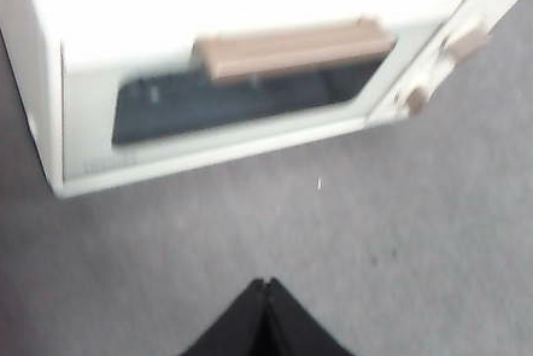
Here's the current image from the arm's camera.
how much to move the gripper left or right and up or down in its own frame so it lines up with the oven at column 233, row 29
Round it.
2 cm left, 4 cm up.
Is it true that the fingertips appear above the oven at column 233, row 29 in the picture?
No.
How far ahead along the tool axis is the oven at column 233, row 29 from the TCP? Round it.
23 cm.
